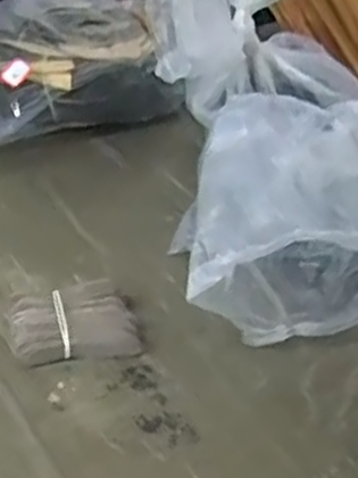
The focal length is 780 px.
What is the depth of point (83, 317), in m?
0.58
